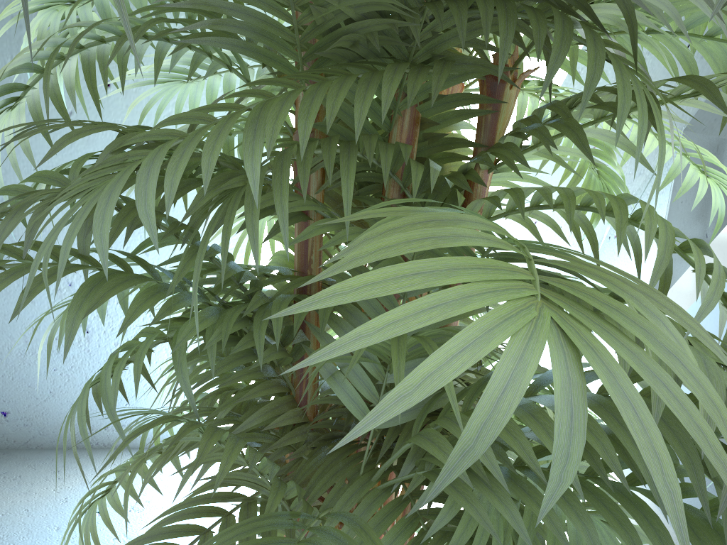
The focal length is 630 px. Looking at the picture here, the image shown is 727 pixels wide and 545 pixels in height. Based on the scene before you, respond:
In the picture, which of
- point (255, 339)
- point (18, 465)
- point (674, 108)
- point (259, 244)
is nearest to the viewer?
point (255, 339)

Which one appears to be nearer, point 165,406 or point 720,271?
point 720,271

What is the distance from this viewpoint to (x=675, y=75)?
0.70 metres

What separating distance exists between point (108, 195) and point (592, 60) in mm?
321

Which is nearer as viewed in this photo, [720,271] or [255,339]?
[720,271]

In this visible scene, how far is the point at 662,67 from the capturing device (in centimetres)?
162

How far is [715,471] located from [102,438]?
2.35 metres

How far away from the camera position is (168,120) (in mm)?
457

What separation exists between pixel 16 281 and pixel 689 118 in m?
1.92

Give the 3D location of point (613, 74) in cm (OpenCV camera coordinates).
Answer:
(64, -51, 161)

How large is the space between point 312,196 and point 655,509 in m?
1.61

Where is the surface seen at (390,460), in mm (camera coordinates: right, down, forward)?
(22, 155, 520)

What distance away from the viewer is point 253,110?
1.46ft

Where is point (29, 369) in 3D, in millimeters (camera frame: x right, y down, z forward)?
(-1061, 308, 2000)

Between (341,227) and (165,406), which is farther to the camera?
(165,406)

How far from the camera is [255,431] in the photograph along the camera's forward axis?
61 cm

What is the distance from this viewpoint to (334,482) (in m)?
0.54

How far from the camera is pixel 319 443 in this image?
2.04 feet

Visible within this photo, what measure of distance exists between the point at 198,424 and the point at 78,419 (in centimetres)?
11

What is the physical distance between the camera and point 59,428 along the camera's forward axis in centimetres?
225

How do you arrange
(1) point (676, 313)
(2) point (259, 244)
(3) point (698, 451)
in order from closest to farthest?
1. (1) point (676, 313)
2. (3) point (698, 451)
3. (2) point (259, 244)

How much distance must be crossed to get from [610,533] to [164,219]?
456 millimetres

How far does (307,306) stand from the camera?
0.70ft
